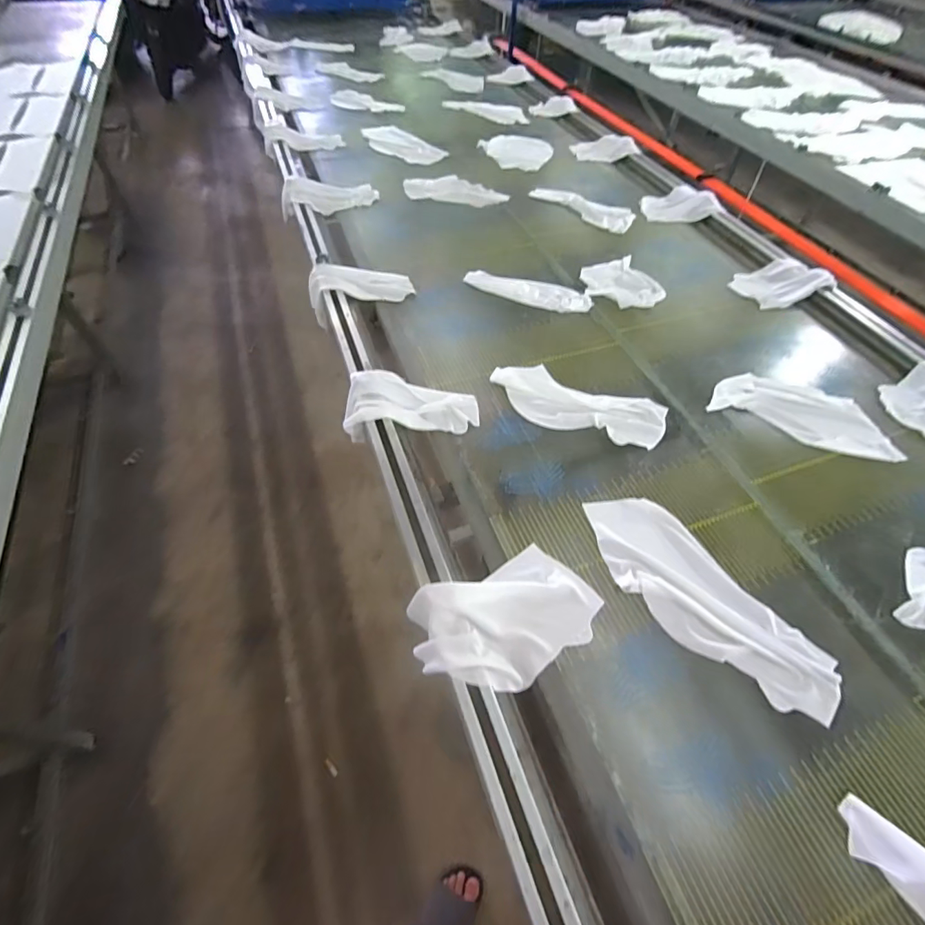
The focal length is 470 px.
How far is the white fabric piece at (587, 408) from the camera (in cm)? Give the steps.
Endpoints: (489, 379), (664, 434)
Physical span: about 40.2 cm
Span in the image = sqrt((664 - 489)^2 + (434 - 379)^2) = 183 px
Distance = focal length * physical span / span in the image = 470 * 40.2 / 183 = 103.2 cm
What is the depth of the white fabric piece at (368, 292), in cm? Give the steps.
Endpoints: (312, 308), (407, 276)
Physical span: about 27.2 cm
Span in the image = sqrt((407 - 312)^2 + (308 - 276)^2) = 100 px
Distance = focal length * physical span / span in the image = 470 * 27.2 / 100 = 127.8 cm
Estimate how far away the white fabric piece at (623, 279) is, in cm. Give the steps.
Endpoints: (584, 290), (665, 290)
Physical span: about 22.7 cm
Span in the image = 665 - 584 = 81 px
Distance = focal length * physical span / span in the image = 470 * 22.7 / 81 = 131.7 cm
